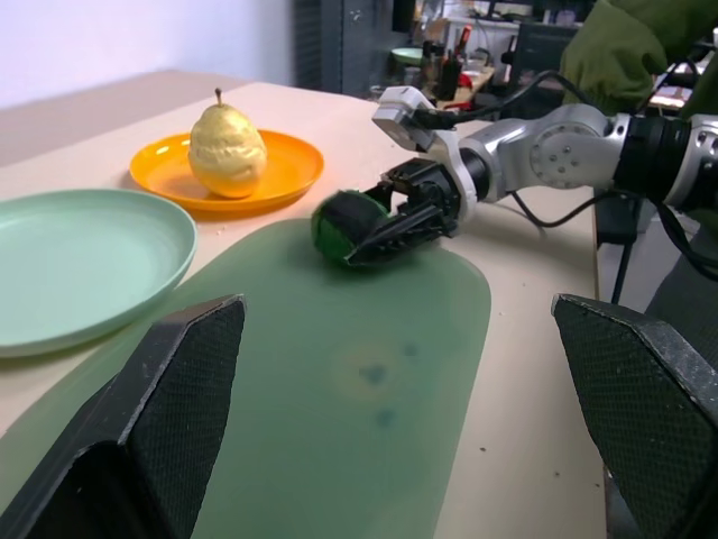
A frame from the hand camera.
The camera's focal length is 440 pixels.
Which of the spot at [338, 175] and the spot at [330, 387] is at the front, depth-wise?
spot at [330, 387]
Which of the spot at [313, 348] and the spot at [336, 431] is at the front, depth-wise?
spot at [336, 431]
Which of the spot at [365, 474] and the spot at [431, 226] is at the front, depth-wise?
spot at [365, 474]
What's the distance to the spot at [505, 259] from the camera position in inches? Digits only.
14.6
How far is the spot at [338, 175] located from the spot at [431, 226] in inches? Digits only.
7.6
what's the real distance the spot at [505, 259] to the spot at [365, 474]
In inches, please. Digits only.
9.0
